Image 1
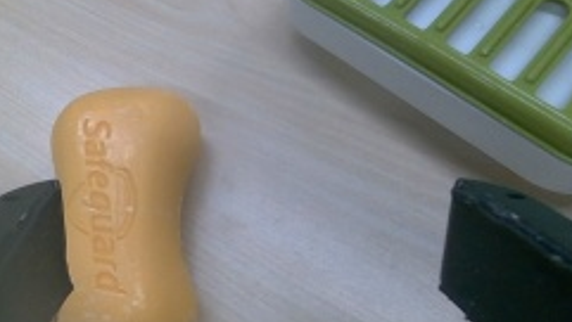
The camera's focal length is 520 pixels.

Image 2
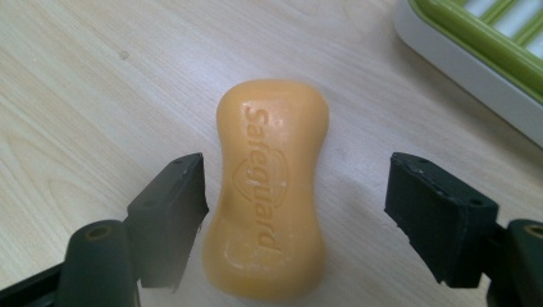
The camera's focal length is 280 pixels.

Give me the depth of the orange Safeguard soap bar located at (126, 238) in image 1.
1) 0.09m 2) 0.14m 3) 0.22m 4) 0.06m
2) 0.14m
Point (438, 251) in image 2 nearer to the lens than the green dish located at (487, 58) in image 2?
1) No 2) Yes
2) Yes
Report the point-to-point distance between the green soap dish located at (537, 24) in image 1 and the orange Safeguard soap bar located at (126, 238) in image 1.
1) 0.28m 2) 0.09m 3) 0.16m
3) 0.16m
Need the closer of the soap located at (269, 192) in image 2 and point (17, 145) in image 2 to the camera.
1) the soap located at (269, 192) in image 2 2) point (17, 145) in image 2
1) the soap located at (269, 192) in image 2
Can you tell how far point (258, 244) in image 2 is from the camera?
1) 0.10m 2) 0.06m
1) 0.10m
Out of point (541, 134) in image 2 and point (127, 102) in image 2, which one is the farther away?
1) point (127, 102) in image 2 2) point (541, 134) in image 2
1) point (127, 102) in image 2
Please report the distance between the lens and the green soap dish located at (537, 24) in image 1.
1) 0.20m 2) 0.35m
1) 0.20m
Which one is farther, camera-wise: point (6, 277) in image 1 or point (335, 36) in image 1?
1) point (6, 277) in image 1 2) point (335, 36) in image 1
2) point (335, 36) in image 1
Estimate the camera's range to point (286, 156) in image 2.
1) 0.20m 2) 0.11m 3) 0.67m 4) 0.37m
2) 0.11m
